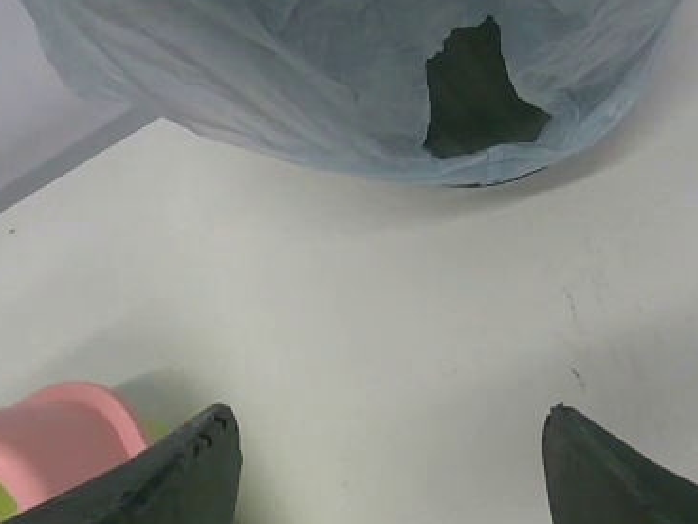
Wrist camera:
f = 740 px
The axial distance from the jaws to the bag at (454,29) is 16.7cm.
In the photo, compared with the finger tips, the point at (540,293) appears higher.
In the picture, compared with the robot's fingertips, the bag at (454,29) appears higher.
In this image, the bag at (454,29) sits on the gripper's right.
